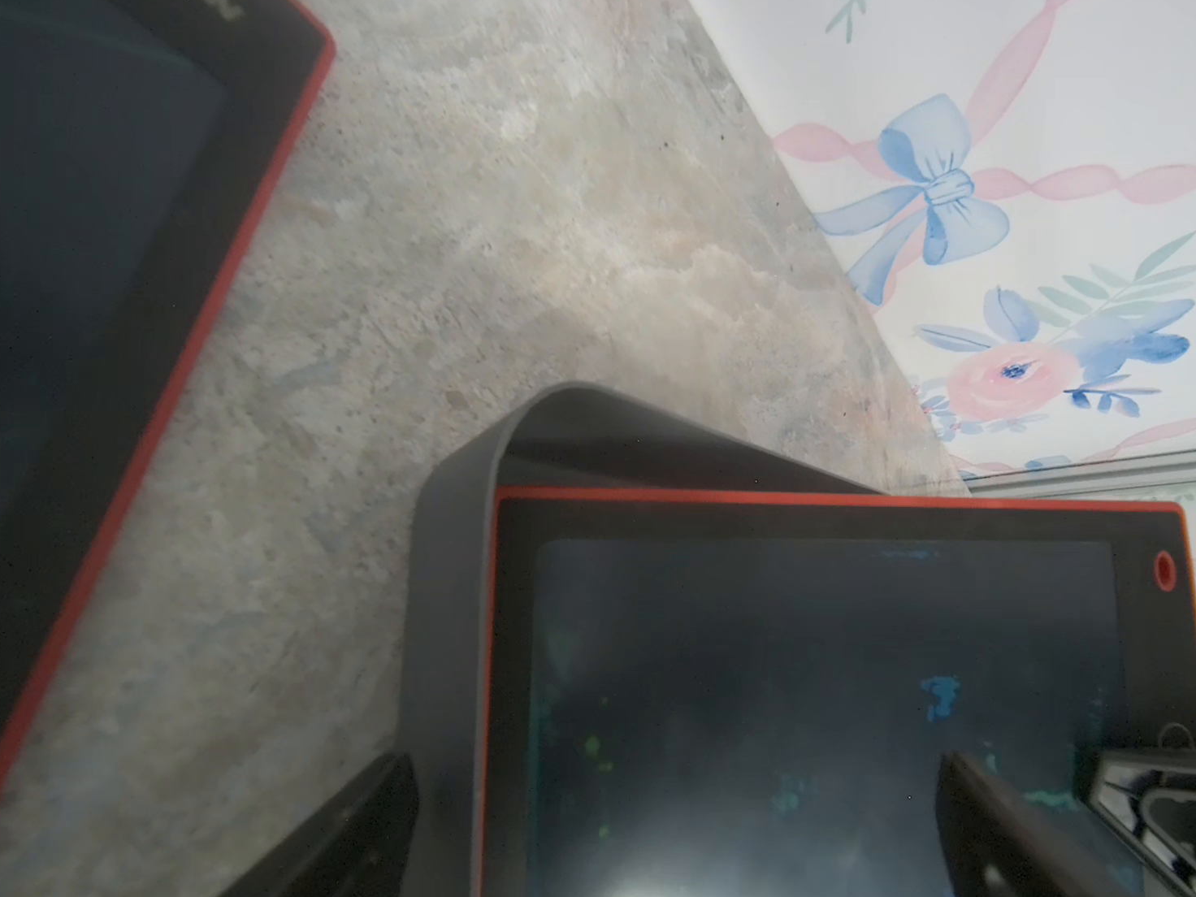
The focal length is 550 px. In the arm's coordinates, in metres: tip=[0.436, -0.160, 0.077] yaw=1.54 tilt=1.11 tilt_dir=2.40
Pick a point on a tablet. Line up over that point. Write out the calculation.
Tablet: at (113, 96)
Spot straight below the gripper: (474, 737)
Offset right in the image ≈ -0.083 m
Offset up in the image ≈ 0.105 m
Image right, in the arm's axes = (cos(yaw), sin(yaw)) = (cos(1.54), sin(1.54)) = (0.031, 1.000)
Image up, in the arm's axes = (-sin(yaw), cos(yaw)) = (-1.000, 0.031)
Move = offset right × image right + offset up × image up = -0.083 × (0.031, 1.000) + 0.105 × (-1.000, 0.031) = (-0.108, -0.080) m
New position = tip + move = (0.436, -0.160) + (-0.108, -0.080) = (0.328, -0.240) m
Length of the move = √((-0.108)² + (-0.080)²) = 0.134 m
Already lined up (within 0.02 m)? 0.134 ≥ 0.02, so no
